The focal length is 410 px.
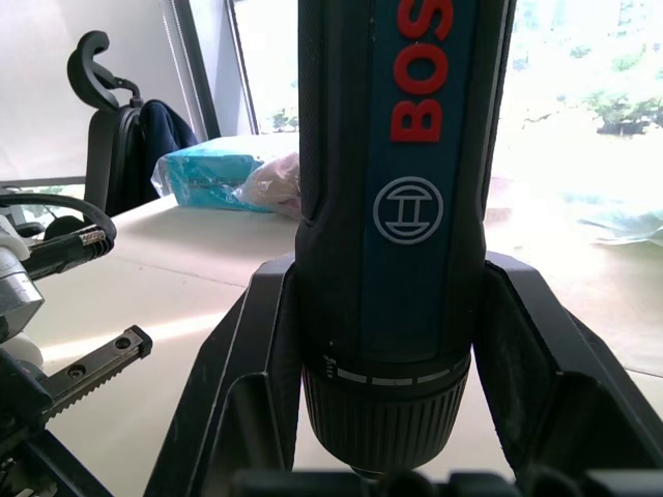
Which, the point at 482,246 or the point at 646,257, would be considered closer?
the point at 482,246

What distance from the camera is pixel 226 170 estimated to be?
581 mm

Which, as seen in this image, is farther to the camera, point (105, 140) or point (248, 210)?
point (105, 140)

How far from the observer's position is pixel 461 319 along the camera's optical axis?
0.248 feet

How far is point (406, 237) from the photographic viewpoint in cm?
6.8

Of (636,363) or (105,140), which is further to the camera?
(105,140)

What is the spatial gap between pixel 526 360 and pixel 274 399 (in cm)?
4.0

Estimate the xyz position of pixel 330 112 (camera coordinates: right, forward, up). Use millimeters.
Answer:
(0, 64, 21)

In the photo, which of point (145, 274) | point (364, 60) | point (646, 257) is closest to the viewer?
point (364, 60)

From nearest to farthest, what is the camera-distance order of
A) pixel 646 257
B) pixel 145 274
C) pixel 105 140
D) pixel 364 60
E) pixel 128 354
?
pixel 364 60 → pixel 128 354 → pixel 646 257 → pixel 145 274 → pixel 105 140

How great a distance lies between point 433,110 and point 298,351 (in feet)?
0.17

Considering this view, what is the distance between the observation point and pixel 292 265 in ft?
0.28

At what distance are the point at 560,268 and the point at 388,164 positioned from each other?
33.0cm

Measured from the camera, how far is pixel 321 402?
3.46 inches

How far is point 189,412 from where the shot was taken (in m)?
0.06

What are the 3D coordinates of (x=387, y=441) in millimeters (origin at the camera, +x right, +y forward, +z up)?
(12, 85, -41)

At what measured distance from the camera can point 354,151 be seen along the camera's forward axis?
6.4 cm

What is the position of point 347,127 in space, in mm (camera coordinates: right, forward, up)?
(3, 64, 18)

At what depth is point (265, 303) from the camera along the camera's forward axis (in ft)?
0.23

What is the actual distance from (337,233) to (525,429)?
44mm

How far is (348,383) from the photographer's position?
79 mm

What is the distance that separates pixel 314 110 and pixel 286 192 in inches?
17.40
